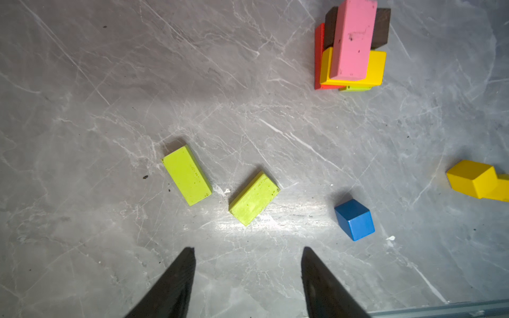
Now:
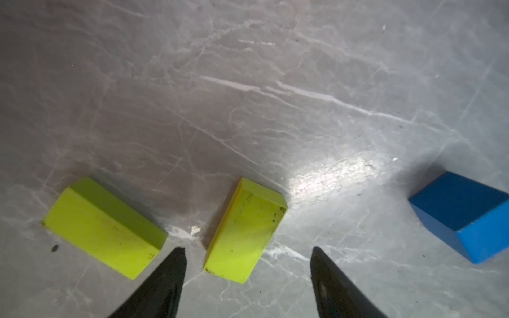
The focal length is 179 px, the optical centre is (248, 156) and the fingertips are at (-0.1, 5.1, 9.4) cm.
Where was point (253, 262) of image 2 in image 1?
[252, 217]
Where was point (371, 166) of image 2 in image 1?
[320, 185]
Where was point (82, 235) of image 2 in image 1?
[178, 172]
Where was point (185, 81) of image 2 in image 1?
[252, 118]
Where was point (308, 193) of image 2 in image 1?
[289, 189]
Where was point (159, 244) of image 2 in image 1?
[210, 191]
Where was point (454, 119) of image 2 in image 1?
[358, 174]
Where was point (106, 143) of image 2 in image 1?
[204, 132]
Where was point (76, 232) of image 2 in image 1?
[176, 169]
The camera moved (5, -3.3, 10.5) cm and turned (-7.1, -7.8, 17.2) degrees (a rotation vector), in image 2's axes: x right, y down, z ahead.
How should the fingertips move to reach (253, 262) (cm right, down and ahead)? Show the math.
In image 1: (252, 217)
Lens distortion: small
Without the rotation = (252, 217) rotated by (7.1, 7.8, -17.2) degrees = (290, 187)
Parallax in y = 187 - 262 = -75 px
Pixels from centre = 187 - 156 = 31 px
Depth = (focal length * move down - pixels from centre * move ahead) / parallax = (179 * (-3.3) - 31 * 10.5) / (-75) = (-590.7 - 325.5) / (-75) = -916.2 / (-75) = 12.2 cm
Right of the camera: about 0.4 cm
Down from the camera: about 6.8 cm
From the fingertips = (right, down, depth) - fingertips = (0.4, 6.8, 12.2) - (-0.1, 5.1, 9.4) = (0.5, 1.7, 2.8) cm
Between the fingers? no
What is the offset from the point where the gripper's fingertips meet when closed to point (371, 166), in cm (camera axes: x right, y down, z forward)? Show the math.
In image 1: (320, 185)
Lens distortion: small, but non-square pixels can throw off triangulation
Depth: about 11.3 cm
Right of the camera = (x - centre x) * depth / focal length = (371 - 248) * 11.3 / 179 = 7.8 cm
Down from the camera = (y - centre y) * depth / focal length = (166 - 156) * 11.3 / 179 = 0.6 cm
From the fingertips = (right, down, depth) - fingertips = (7.8, 0.6, 11.3) - (-0.1, 5.1, 9.4) = (7.9, -4.5, 1.9) cm
Between the fingers? no
